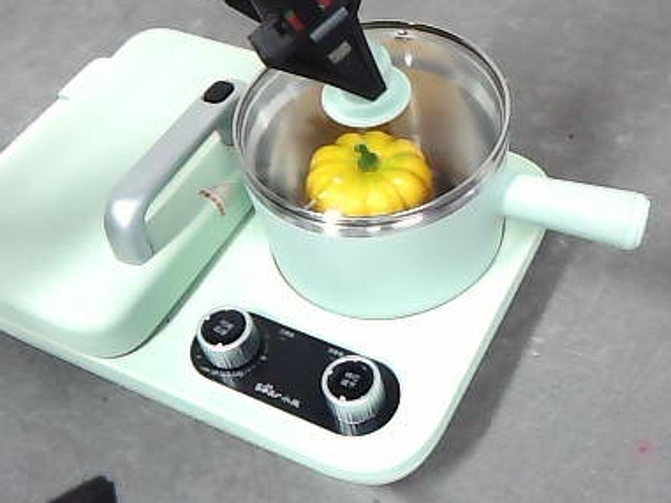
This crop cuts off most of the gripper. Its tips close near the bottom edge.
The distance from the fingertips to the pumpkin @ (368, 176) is 0.375m.
